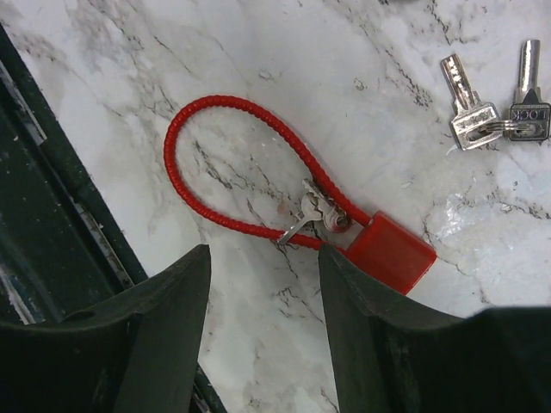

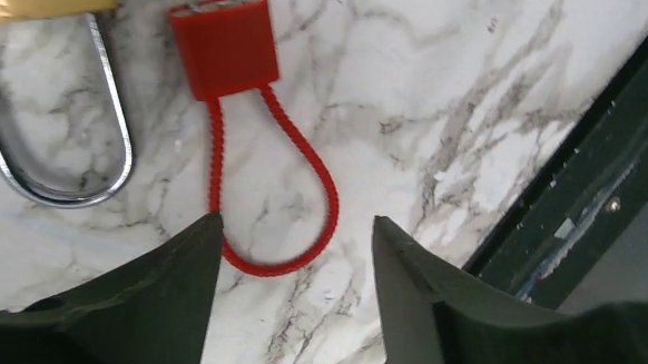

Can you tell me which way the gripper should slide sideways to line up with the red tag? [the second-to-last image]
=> right
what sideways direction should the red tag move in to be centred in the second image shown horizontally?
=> right
